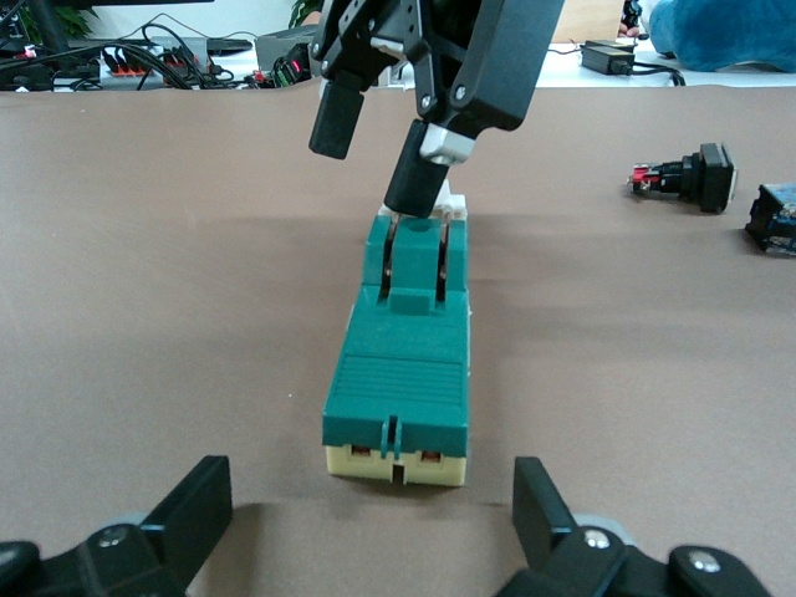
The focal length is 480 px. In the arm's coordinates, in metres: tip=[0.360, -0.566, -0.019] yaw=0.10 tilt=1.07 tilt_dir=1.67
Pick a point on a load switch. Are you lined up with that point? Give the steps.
Load switch: pixel (406, 361)
Spot straight below the gripper: (371, 486)
Gap right in the picture ≈ 0.012 m
Gap up in the picture ≈ 0.021 m
Picture right, in the arm's axes = (cos(yaw), sin(yaw)) = (cos(0.10), sin(0.10)) = (0.995, 0.100)
Picture up, in the arm's axes = (-sin(yaw), cos(yaw)) = (-0.100, 0.995)
Move = gap right × picture right + gap up × picture up = 0.012 × (0.995, 0.100) + 0.021 × (-0.100, 0.995) = (0.010, 0.022) m
Goal = tip + move = (0.360, -0.566) + (0.010, 0.022) = (0.370, -0.544) m
Length of the move = √(0.010² + 0.022²) = 0.024 m
Lined up (within 0.02 m)? 0.024 ≥ 0.02, so no
